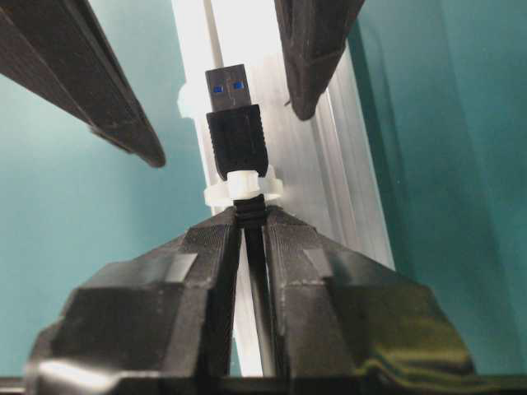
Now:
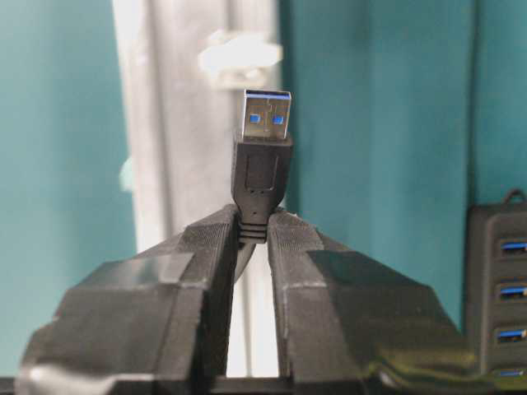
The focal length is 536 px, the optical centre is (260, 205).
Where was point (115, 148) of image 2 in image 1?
[172, 79]
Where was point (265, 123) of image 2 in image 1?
moved
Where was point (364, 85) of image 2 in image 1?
out of view
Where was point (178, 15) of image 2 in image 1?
out of view
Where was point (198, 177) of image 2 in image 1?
[257, 66]
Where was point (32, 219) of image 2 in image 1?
[96, 168]
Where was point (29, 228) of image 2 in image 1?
[93, 178]
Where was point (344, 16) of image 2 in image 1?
out of view
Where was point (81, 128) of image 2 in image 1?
[136, 66]
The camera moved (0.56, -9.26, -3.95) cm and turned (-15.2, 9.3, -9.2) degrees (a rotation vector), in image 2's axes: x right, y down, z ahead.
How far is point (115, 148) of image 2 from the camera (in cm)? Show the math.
In image 1: (172, 79)
Lens distortion: small
Corrected for the turn = (172, 79) rotated by (15.2, -9.3, 9.2) degrees = (101, -117)
Parallax in y = -117 - 148 = -265 px
Pixels from centre = -117 - 205 = -322 px
Depth = (focal length * move down - pixels from centre * move ahead) / parallax = (536 * (-9.26) - (-322) * (-3.95)) / (-265) = (-4963.36 - 1271.9) / (-265) = -6235.26 / (-265) = 23.5 cm
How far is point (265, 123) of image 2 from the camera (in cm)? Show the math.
In image 1: it moved, so can't triangulate
Depth by eye ≈ 15.1 cm
